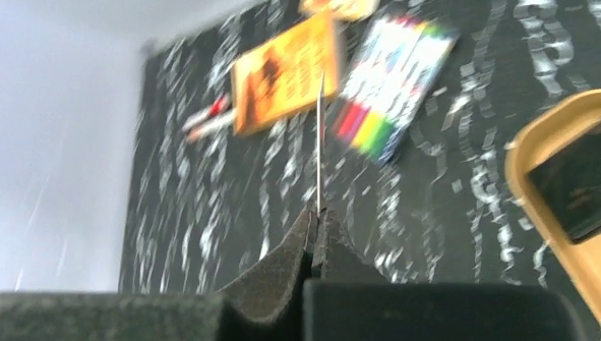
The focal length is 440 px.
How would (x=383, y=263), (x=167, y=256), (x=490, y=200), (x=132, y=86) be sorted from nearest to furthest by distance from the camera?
(x=490, y=200), (x=383, y=263), (x=167, y=256), (x=132, y=86)

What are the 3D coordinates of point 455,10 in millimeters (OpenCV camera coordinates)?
(154, -158, 422)

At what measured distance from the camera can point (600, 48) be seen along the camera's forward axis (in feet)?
1.065

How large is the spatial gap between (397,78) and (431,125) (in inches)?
2.47

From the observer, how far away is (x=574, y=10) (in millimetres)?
343

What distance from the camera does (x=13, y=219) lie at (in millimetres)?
748

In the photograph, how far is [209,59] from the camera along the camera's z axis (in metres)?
0.730

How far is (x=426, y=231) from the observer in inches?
16.07

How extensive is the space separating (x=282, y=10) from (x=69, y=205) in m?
0.507

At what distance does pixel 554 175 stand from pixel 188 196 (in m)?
0.539

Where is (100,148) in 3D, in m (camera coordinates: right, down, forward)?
(-0.366, -0.042, 0.846)

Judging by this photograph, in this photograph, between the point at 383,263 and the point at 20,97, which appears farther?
the point at 20,97

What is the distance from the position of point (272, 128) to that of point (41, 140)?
1.442 feet

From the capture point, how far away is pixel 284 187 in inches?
21.89

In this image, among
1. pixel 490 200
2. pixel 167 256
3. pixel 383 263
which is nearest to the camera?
pixel 490 200

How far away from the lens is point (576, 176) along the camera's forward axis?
30.2 centimetres

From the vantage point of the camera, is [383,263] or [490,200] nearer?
[490,200]

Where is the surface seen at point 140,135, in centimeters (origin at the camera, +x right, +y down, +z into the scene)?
(-29.8, -6.5, 86.0)

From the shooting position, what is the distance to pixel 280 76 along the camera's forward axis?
56.3 centimetres

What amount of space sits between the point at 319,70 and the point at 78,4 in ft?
1.717

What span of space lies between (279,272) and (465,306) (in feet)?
0.200

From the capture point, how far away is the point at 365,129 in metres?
0.462

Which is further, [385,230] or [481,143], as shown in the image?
[385,230]
